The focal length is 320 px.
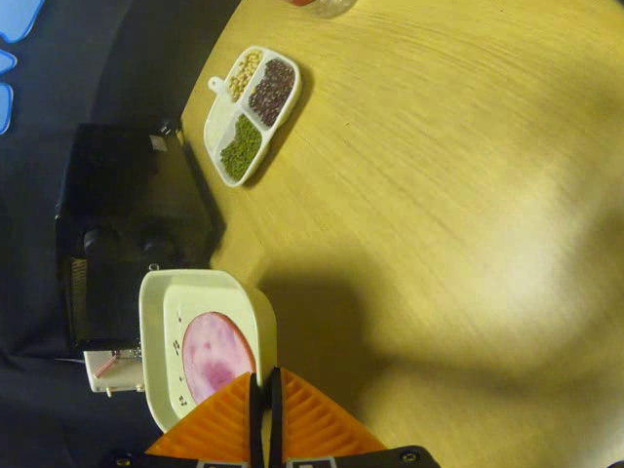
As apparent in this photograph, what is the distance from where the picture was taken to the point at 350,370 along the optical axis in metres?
0.204

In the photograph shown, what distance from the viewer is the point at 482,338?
0.141 metres

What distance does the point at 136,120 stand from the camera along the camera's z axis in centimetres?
46.5

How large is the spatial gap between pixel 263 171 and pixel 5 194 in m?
0.564

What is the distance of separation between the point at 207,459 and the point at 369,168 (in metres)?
0.202

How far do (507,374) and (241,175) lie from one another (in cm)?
29.2

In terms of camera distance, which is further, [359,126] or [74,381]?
[74,381]

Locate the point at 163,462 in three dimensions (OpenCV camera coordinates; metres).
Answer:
(-0.035, 0.067, 0.053)

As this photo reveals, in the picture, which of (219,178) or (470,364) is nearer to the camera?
(470,364)

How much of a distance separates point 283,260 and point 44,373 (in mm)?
1016

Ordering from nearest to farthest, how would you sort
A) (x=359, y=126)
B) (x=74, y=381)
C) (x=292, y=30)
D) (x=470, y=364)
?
(x=470, y=364) → (x=359, y=126) → (x=292, y=30) → (x=74, y=381)

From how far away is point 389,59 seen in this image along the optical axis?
0.192 metres

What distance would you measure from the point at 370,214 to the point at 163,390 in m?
0.221

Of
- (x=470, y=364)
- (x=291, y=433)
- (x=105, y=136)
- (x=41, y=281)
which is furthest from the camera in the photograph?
(x=41, y=281)

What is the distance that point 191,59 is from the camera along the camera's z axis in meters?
0.432

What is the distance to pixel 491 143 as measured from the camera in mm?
144

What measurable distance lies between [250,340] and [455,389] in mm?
122

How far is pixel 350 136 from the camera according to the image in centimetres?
22.1

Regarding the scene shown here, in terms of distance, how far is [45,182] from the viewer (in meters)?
0.442

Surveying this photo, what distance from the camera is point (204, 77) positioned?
0.447 meters

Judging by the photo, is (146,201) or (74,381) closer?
(146,201)

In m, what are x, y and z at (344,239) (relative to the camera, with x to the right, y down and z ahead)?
(0.023, 0.004, 0.222)

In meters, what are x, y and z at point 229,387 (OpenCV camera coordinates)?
(-0.032, 0.074, 0.114)
